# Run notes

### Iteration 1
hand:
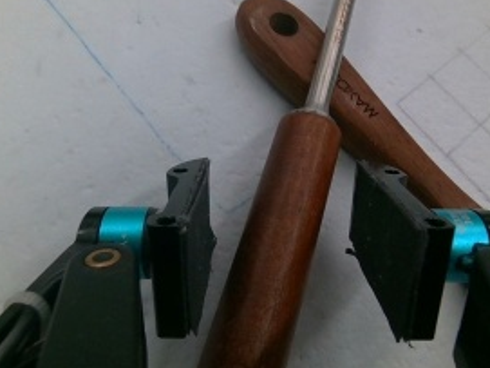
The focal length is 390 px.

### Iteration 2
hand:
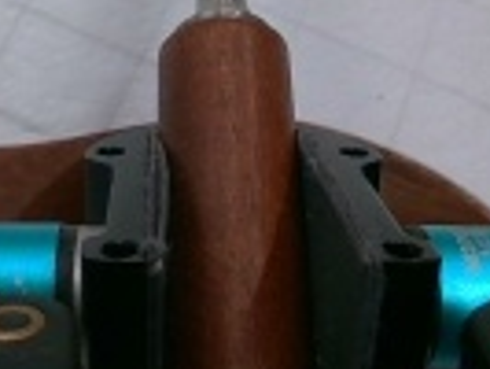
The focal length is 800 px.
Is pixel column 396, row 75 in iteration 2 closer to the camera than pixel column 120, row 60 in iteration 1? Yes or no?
no

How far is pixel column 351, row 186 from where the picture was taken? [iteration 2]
4 in

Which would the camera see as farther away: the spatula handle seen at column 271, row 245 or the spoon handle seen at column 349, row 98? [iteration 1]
the spoon handle

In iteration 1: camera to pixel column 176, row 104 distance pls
5 in

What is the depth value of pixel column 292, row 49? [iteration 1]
5 in

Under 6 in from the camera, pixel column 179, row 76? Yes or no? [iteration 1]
yes

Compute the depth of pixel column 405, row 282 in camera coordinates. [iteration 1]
3 in

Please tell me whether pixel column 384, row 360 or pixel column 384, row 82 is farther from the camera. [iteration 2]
pixel column 384, row 82

